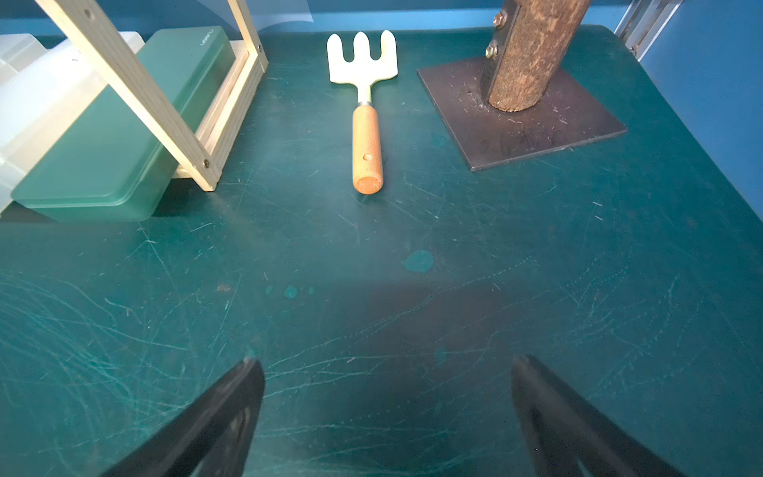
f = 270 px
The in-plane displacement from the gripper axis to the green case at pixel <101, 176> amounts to 18.4 cm to the left and 3.8 cm up.
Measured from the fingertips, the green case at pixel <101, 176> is 21.5 cm away.
